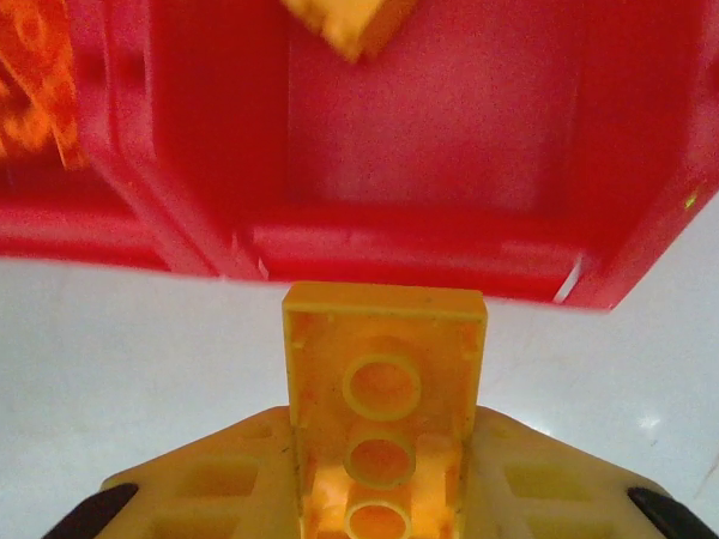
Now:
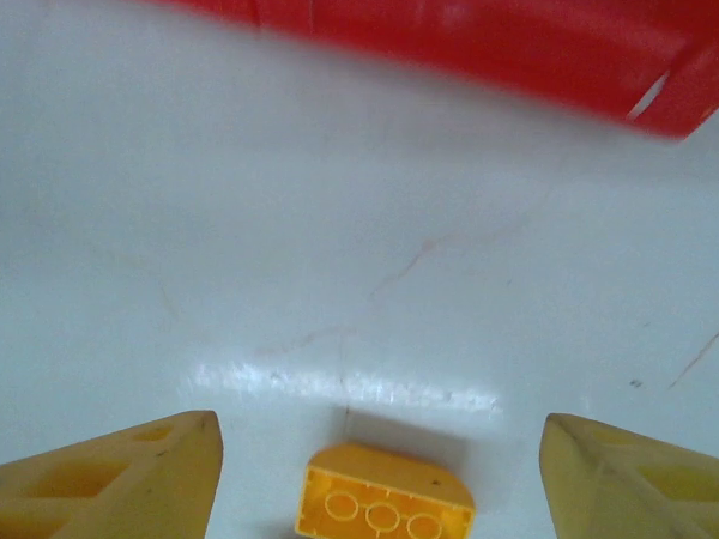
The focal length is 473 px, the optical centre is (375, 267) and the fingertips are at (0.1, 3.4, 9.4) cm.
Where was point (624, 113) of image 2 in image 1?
[551, 298]
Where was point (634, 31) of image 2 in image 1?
[536, 247]
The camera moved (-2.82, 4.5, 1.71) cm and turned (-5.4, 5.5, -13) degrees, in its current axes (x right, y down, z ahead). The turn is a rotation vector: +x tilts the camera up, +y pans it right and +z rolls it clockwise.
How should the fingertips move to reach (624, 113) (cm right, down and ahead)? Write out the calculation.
Same point in image 1: (551, 298)
Lens distortion: small
Corrected for the turn = (551, 298) rotated by (5.4, -5.5, 13) degrees = (494, 286)
Disparity in y = 286 − 113 = 173 px
Pixels from centre = 286 − 267 = 19 px
Depth = (focal length × move down − pixels from centre × move ahead) / disparity = (473 × 4.5 − 19 × 1.71) / 173 = (2128.5 − 32.49) / 173 = 2096.01 / 173 = 12.1 cm
Right of the camera = (x − centre x) × depth / focal length = (624 − 375) × 12.1 / 473 = 6.4 cm
Down from the camera = (y − centre y) × depth / focal length = (113 − 267) × 12.1 / 473 = -3.9 cm
From the fingertips = (right, down, depth) − fingertips = (6.4, -3.9, 12.1) − (0.1, 3.4, 9.4) = (6.3, -7.3, 2.7) cm
If I closed now, would that point be between the fingertips? no
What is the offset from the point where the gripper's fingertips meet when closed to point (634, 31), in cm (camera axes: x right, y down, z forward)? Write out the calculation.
Same point in image 1: (536, 247)
Lens distortion: small
Corrected for the turn = (536, 247) rotated by (5.4, -5.5, 13) degrees = (493, 235)
Disparity in y = 235 − 31 = 204 px
Pixels from centre = 235 − 267 = -32 px
Depth = (focal length × move down − pixels from centre × move ahead) / disparity = (473 × 4.5 − (-32) × 1.71) / 204 = (2128.5 − (-54.72)) / 204 = 2183.22 / 204 = 10.7 cm
Right of the camera ≈ 6.0 cm
Down from the camera ≈ -5.4 cm
From the fingertips = (right, down, depth) − fingertips = (6.0, -5.4, 10.7) − (0.1, 3.4, 9.4) = (5.9, -8.8, 1.3) cm
If I closed now, would that point be between the fingertips? no
